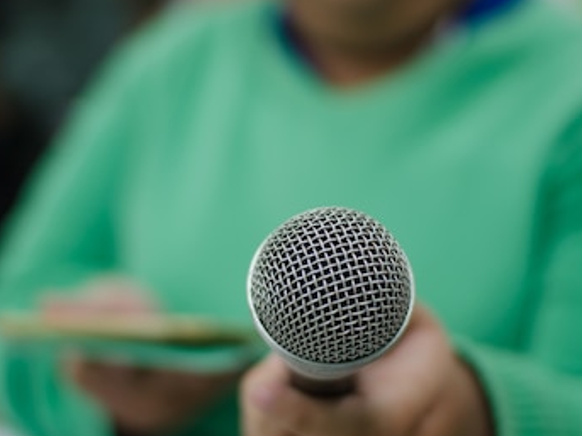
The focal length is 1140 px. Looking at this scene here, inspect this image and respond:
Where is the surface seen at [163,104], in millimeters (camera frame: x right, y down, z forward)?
(-95, -85, 850)

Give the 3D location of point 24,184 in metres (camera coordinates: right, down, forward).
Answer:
(-0.58, -0.07, 2.48)

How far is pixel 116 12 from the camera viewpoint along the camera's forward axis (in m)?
2.88

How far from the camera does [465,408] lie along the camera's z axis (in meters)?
0.46

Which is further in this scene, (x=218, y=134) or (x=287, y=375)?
(x=218, y=134)

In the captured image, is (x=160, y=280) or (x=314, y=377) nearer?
(x=314, y=377)

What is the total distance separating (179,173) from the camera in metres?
0.78

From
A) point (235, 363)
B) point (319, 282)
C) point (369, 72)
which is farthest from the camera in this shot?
point (369, 72)

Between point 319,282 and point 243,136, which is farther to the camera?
point 243,136

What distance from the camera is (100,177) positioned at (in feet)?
2.84

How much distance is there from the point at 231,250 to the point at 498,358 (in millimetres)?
241

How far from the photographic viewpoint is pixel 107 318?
637mm

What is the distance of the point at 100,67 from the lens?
2.78 metres

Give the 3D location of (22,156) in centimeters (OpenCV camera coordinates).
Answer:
(-60, -14, 255)

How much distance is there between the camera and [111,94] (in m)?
0.92

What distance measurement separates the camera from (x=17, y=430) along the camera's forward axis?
850 millimetres

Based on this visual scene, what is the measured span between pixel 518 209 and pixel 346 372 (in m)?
0.32

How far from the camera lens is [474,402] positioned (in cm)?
47

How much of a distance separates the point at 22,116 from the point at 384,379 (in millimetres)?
2316

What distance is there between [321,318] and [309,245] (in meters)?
0.02

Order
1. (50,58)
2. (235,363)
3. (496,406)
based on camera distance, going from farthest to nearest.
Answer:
(50,58) > (235,363) > (496,406)

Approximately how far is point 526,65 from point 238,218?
196mm

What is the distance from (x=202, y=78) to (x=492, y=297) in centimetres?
33
